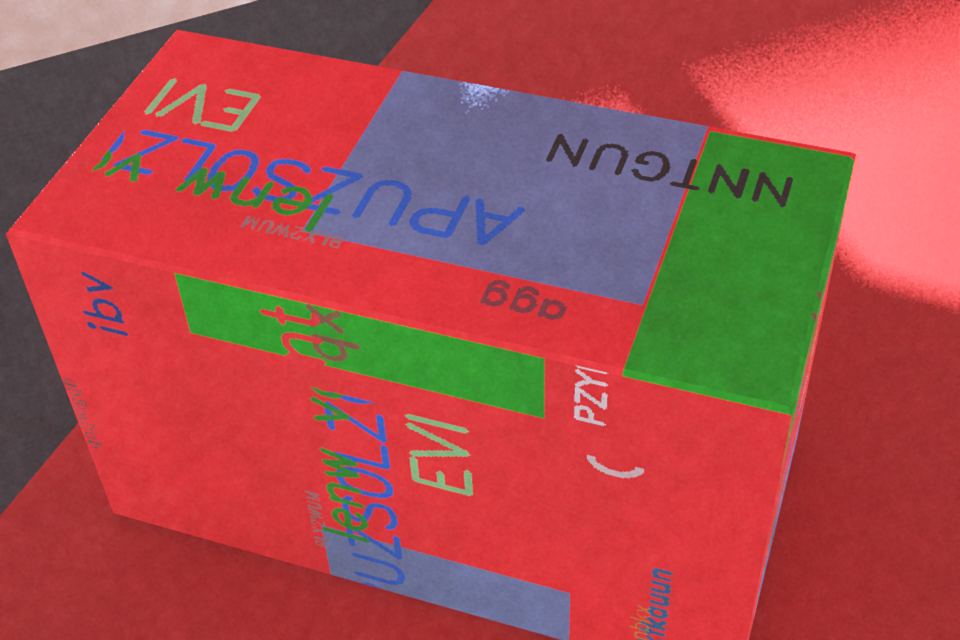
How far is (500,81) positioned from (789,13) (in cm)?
8.7

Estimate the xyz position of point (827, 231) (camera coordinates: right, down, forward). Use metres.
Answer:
(0.055, -0.014, 0.217)

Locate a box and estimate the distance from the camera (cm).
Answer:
(441,333), 20.6 cm

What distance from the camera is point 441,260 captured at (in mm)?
216

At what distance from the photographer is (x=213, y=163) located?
9.20 inches

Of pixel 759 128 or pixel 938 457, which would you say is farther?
pixel 759 128

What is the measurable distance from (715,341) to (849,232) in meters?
0.142

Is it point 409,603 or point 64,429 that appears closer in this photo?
point 409,603

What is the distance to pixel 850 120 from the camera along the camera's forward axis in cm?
36.0

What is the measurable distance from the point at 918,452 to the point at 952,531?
0.065ft

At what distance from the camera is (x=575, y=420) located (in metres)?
0.210

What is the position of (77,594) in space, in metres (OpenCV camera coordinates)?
(-0.078, 0.053, 0.268)

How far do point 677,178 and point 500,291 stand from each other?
1.52 inches

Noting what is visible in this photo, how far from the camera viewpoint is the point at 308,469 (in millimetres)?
244

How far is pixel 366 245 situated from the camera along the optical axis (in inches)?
8.60

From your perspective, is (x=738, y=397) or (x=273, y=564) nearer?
(x=738, y=397)

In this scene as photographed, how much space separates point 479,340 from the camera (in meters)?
0.204

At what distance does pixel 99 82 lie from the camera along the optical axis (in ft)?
1.333
